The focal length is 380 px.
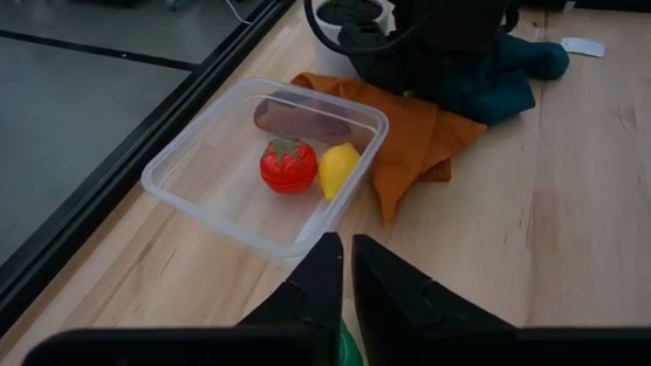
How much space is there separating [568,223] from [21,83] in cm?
296.1

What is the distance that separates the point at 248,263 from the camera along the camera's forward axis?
33.1 centimetres

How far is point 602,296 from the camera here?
0.965ft

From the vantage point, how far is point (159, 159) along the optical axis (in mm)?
326

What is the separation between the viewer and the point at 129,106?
207.7cm

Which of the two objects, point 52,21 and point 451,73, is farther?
point 52,21

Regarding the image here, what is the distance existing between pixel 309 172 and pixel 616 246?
265 millimetres

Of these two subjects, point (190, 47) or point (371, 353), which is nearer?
point (371, 353)

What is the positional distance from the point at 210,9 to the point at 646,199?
306.7 centimetres

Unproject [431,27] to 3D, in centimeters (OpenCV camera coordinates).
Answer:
(7.9, -11.7, 28.9)

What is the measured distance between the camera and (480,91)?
1.312 feet

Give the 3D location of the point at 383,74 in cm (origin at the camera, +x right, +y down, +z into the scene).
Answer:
(5.5, -10.5, 36.9)

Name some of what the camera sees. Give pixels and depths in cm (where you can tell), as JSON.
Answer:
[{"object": "clear tupperware", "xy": [204, 202]}, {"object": "red produce", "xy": [289, 165], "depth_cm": 33.9}]

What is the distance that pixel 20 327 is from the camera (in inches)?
11.93

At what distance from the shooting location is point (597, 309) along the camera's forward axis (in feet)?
0.944

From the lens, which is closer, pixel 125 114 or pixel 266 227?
pixel 266 227

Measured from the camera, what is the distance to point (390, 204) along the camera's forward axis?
1.078 ft

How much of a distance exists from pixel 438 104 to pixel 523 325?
0.228 m
